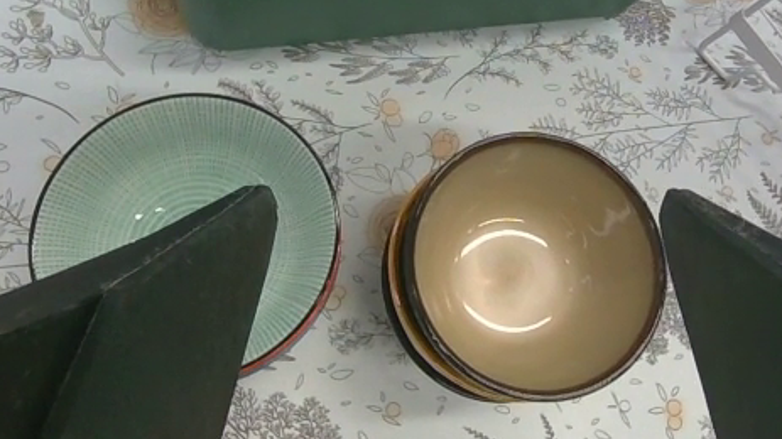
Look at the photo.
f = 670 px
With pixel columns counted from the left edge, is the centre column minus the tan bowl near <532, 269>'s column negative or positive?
negative
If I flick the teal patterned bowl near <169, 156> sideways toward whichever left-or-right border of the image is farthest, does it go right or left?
right
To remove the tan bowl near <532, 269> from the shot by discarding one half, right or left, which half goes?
right
